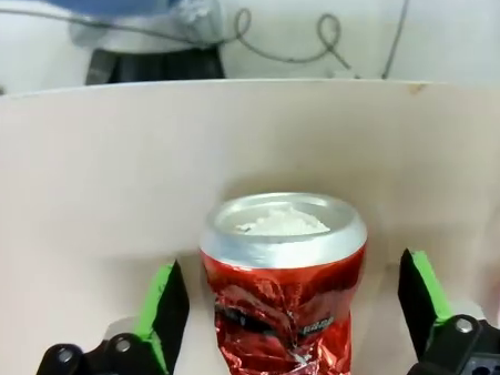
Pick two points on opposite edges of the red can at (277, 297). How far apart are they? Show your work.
Real size ≈ 4.3 cm
Edge pixels: (215, 297), (351, 297)
Size in pixels = 351 − 215 = 136 px
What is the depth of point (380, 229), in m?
0.145
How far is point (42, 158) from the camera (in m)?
0.132
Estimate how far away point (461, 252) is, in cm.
14.9
